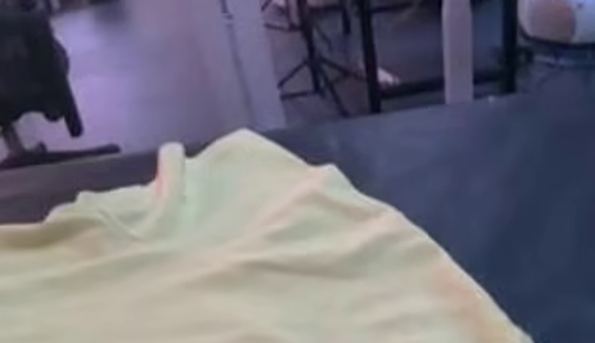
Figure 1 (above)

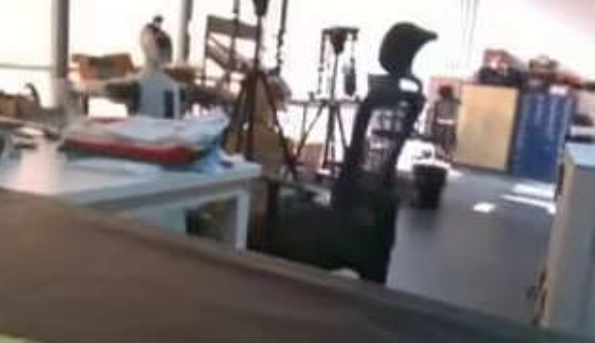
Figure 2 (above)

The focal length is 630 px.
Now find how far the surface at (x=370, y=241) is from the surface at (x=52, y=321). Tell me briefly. Looks like 166.4 cm.
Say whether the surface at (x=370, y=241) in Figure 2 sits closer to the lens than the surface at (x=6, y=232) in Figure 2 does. no
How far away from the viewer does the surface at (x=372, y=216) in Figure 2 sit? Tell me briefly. That's 207.7 cm.
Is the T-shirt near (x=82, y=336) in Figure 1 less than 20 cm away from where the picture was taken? no
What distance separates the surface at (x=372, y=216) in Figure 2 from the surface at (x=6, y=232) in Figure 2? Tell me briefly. Best guess: 151.0 cm.
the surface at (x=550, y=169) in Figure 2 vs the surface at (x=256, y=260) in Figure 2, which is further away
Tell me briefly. The surface at (x=550, y=169) in Figure 2 sits farther back.
